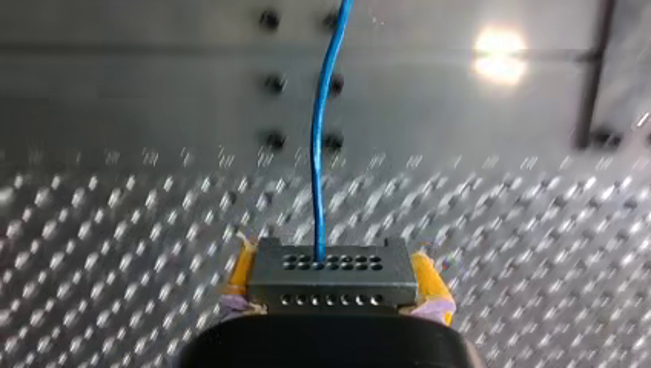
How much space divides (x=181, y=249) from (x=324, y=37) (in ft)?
0.458

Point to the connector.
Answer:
(330, 276)

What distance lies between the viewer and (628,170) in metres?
0.247

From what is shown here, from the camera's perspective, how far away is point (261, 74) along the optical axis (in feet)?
0.749

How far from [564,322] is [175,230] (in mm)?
237

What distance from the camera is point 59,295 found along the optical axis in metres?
0.273

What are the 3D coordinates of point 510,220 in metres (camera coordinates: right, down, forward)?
(0.102, 0.013, 0.257)

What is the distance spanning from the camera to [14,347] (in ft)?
0.938

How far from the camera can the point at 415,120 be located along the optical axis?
23.7 centimetres

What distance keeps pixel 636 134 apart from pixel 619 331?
0.414 feet

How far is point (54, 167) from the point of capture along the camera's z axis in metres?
0.245

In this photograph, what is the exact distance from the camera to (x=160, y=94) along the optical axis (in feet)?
0.760

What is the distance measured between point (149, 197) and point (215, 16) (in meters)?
0.101

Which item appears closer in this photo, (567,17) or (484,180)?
(567,17)

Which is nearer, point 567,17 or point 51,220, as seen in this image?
point 567,17

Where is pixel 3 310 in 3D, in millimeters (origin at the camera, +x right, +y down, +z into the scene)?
(-193, 68, 276)

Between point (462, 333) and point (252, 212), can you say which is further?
point (462, 333)

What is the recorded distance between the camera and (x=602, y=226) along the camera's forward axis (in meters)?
0.259
